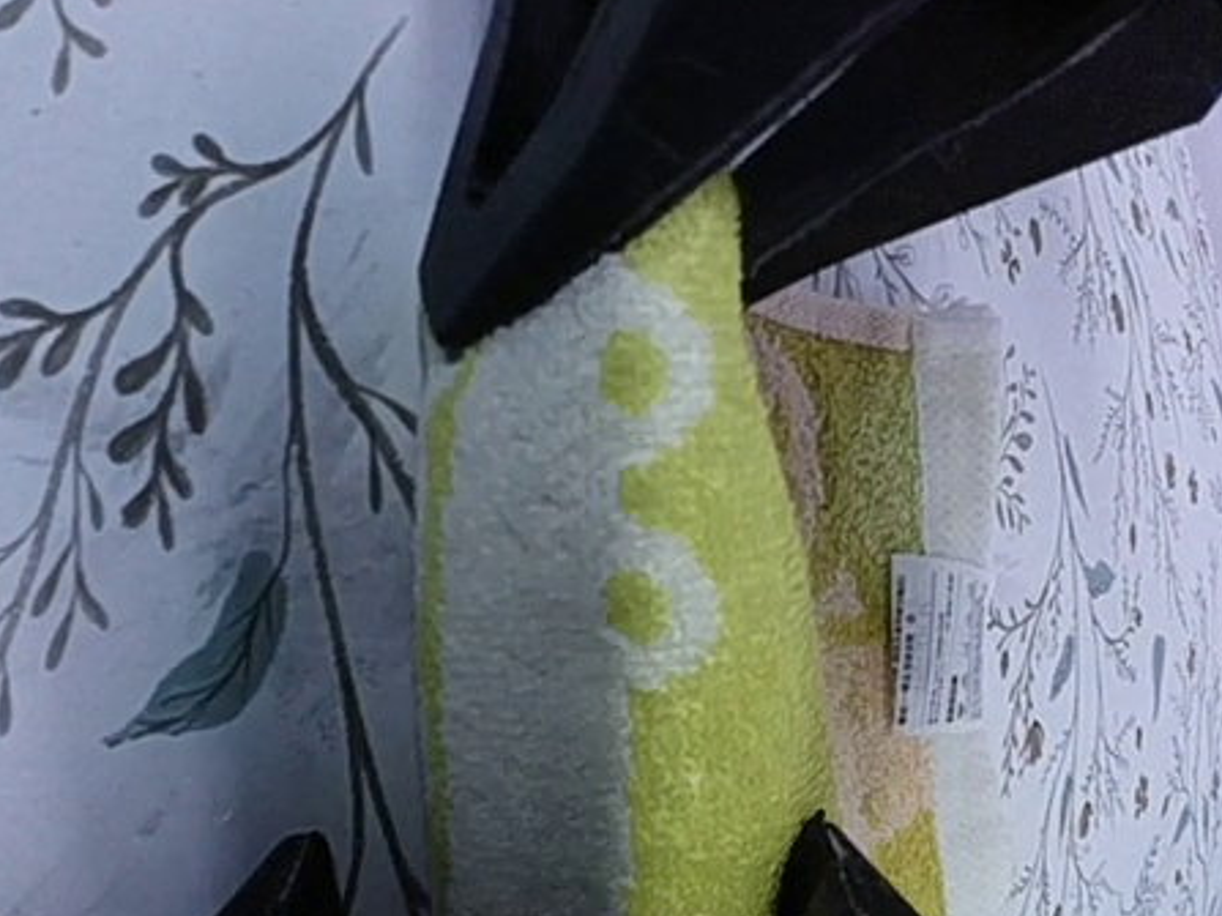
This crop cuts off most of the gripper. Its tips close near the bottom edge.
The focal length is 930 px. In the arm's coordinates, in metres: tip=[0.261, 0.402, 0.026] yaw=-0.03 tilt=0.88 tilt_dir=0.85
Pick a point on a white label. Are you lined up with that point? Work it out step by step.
White label: at (939, 597)
Spot straight below the gripper: (558, 874)
Error right in the picture ≈ 0.091 m
Error up in the picture ≈ 0.027 m
Picture right, in the arm's axes = (cos(yaw), sin(yaw)) = (cos(-0.03), sin(-0.03)) = (1.000, -0.030)
Picture up, in the arm's axes = (-sin(yaw), cos(yaw)) = (0.030, 1.000)
Move = error right × picture right + error up × picture up = 0.091 × (1.000, -0.030) + 0.027 × (0.030, 1.000) = (0.092, 0.024) m
Goal = tip + move = (0.261, 0.402) + (0.092, 0.024) = (0.353, 0.426) m
Distance to move = √(0.092² + 0.024²) = 0.095 m
Lined up (within 0.02 m)? 0.095 ≥ 0.02, so no
